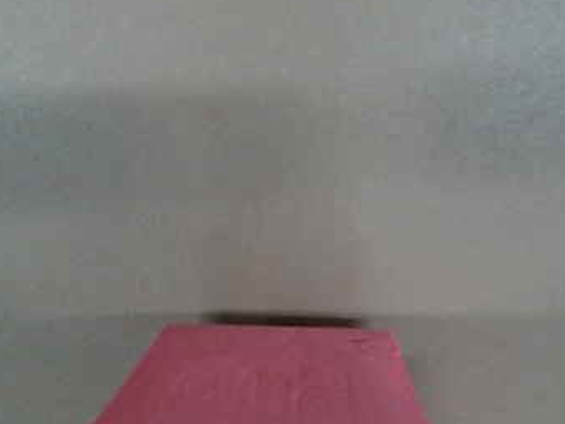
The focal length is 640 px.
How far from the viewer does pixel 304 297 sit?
0.595ft

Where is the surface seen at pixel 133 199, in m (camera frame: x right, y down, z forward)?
(-0.041, -0.004, 0.179)

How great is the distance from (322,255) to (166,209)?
4.5cm

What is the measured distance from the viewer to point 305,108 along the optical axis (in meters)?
0.172

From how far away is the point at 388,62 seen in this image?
168 millimetres

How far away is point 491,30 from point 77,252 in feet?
0.421

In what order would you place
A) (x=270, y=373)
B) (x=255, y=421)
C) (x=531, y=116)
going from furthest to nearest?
1. (x=531, y=116)
2. (x=270, y=373)
3. (x=255, y=421)

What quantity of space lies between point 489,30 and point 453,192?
4.4 centimetres

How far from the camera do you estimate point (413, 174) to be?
0.568 feet

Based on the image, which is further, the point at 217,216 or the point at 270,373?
the point at 217,216

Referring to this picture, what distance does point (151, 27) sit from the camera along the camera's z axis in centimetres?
17.1

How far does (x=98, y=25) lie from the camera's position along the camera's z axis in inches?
6.75

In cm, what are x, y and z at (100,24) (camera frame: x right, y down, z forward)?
(-4.9, -5.0, 17.1)

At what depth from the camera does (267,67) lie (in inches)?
6.71

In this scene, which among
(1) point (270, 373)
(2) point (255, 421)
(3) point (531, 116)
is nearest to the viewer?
(2) point (255, 421)

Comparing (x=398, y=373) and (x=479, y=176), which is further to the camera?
(x=479, y=176)

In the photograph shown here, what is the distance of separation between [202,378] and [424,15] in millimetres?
106

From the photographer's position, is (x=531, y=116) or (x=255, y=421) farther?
(x=531, y=116)

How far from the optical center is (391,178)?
17.4cm

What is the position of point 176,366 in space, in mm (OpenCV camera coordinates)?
(-22, 33, 138)

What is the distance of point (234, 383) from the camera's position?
0.428 ft
